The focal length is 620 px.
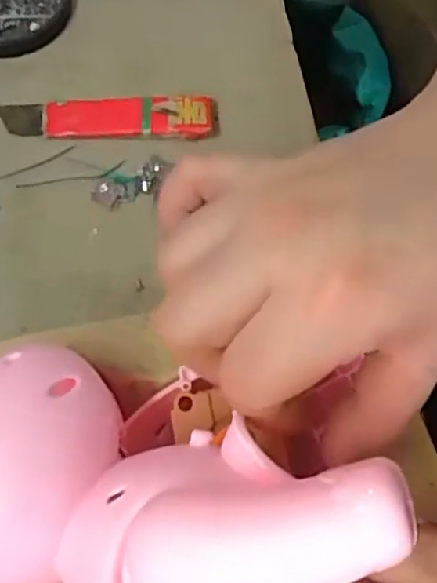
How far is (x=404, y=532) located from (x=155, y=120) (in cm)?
22.5

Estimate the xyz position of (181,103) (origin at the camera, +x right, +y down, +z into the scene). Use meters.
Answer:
(-0.018, -0.093, 0.298)

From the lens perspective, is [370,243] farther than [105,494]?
No

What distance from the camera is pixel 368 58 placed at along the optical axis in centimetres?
73.2

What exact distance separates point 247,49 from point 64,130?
0.106 m

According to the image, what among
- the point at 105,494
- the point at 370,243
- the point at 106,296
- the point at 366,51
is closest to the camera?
the point at 370,243

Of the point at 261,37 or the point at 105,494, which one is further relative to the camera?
the point at 261,37

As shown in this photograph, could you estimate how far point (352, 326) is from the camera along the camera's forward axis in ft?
0.494

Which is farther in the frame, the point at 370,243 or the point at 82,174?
the point at 82,174

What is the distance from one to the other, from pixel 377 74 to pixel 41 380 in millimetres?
659

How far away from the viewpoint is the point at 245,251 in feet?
0.534

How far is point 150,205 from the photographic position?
0.286 metres

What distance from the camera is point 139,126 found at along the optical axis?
298 mm

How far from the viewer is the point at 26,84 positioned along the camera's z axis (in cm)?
30.8

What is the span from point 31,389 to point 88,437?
2.1 cm

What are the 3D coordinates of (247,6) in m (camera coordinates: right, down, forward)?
(0.016, -0.156, 0.325)

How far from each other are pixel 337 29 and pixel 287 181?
0.645m

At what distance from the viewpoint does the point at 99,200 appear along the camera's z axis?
0.289 meters

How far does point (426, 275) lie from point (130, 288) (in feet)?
0.512

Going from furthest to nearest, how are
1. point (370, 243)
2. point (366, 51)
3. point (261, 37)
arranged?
point (366, 51)
point (261, 37)
point (370, 243)

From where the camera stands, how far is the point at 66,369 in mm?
184

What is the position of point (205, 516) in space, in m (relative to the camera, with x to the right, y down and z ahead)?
(-0.003, 0.050, 0.143)

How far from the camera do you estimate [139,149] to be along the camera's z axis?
0.300 meters
